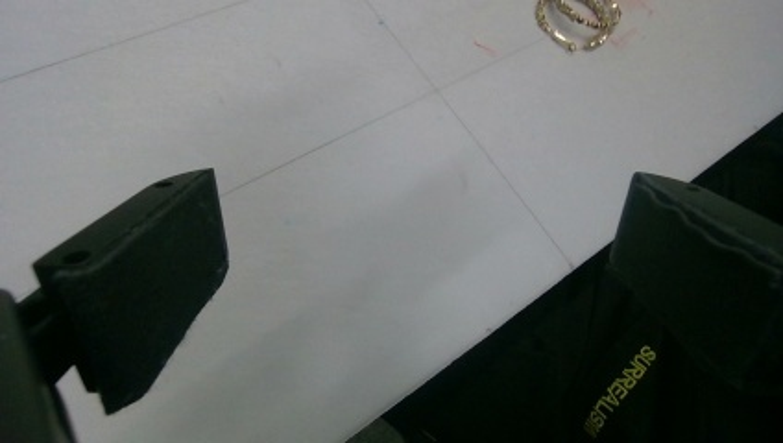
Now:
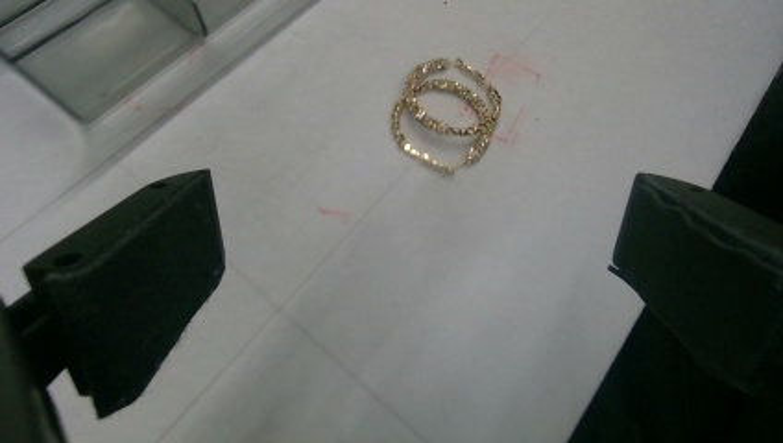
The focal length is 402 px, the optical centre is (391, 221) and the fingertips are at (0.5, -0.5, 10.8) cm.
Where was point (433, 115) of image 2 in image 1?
[569, 4]
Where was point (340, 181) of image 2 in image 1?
[493, 30]
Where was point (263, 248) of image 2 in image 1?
[431, 52]
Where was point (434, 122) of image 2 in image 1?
[569, 10]
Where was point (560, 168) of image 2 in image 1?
[653, 74]
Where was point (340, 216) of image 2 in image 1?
[488, 51]
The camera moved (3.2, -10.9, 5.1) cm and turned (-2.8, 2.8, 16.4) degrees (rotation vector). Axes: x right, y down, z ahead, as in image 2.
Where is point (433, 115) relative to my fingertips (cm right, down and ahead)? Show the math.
Match in image 1: (569, 4)
Lens distortion: small
Corrected for the turn = (569, 4) rotated by (2.8, -2.8, -16.4) degrees = (480, -58)
Shift in y = -58 - 115 = -173 px
Pixels from centre = -58 - 221 = -279 px
Depth = (focal length * move down - pixels from centre * move ahead) / shift = (402 * (-10.9) - (-279) * 5.1) / (-173) = (-4381.8 - (-1422.9)) / (-173) = -2958.9 / (-173) = 17.1 cm
Right of the camera = (x - centre x) * depth / focal length = (433 - 391) * 17.1 / 402 = 1.8 cm
Down from the camera = (y - centre y) * depth / focal length = (115 - 221) * 17.1 / 402 = -4.5 cm
From the fingertips = (right, down, depth) - fingertips = (1.8, -4.5, 17.1) - (0.5, -0.5, 10.8) = (1.3, -4.0, 6.3) cm
Is that point where the fingertips would close? no
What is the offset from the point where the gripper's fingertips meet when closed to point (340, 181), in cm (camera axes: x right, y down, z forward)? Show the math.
Match in image 1: (493, 30)
Lens distortion: small
Corrected for the turn = (493, 30) rotated by (2.8, -2.8, -16.4) degrees = (413, -12)
Shift in y = -12 - 181 = -193 px
Pixels from centre = -12 - 221 = -233 px
Depth = (focal length * move down - pixels from centre * move ahead) / shift = (402 * (-10.9) - (-233) * 5.1) / (-193) = (-4381.8 - (-1188.3)) / (-193) = -3193.5 / (-193) = 16.5 cm
Right of the camera = (x - centre x) * depth / focal length = (340 - 391) * 16.5 / 402 = -2.1 cm
Down from the camera = (y - centre y) * depth / focal length = (181 - 221) * 16.5 / 402 = -1.6 cm
From the fingertips = (right, down, depth) - fingertips = (-2.1, -1.6, 16.5) - (0.5, -0.5, 10.8) = (-2.6, -1.1, 5.7) cm
Is that point where the fingertips would close? no
